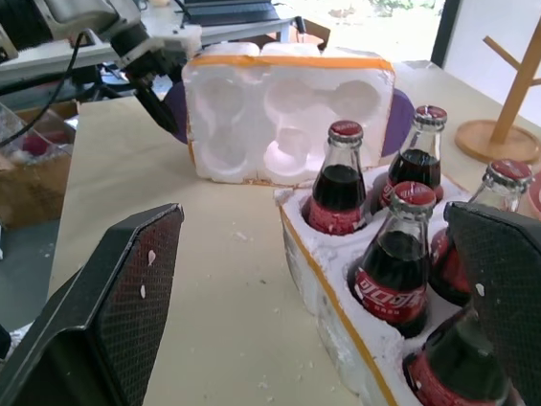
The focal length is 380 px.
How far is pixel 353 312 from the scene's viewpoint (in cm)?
26.9

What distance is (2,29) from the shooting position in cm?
34.1

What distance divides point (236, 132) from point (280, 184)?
0.333 feet

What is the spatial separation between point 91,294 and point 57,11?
403mm

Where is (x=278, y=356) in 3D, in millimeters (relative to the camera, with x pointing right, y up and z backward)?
(7, -139, -342)

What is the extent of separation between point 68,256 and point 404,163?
1.282 ft

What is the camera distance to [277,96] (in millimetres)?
451

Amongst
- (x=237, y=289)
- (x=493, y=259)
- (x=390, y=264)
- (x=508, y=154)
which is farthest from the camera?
(x=508, y=154)

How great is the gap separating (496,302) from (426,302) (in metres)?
0.231

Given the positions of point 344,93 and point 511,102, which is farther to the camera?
point 511,102

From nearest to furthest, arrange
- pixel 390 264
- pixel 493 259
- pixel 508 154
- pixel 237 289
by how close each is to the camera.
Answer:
pixel 493 259 → pixel 390 264 → pixel 237 289 → pixel 508 154

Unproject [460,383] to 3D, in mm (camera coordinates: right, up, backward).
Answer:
(106, -101, -214)

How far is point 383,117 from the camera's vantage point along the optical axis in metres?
0.466

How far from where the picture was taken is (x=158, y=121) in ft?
1.640

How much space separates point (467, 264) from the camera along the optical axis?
0.308 feet

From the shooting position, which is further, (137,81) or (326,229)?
(137,81)

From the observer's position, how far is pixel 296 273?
374 mm

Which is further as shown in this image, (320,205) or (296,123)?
(296,123)

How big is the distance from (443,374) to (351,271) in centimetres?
10.2

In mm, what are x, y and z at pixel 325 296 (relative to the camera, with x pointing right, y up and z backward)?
(43, -74, -303)

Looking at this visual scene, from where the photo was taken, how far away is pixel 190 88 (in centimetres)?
44.2

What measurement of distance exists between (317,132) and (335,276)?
23.7cm

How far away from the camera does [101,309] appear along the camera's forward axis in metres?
0.058
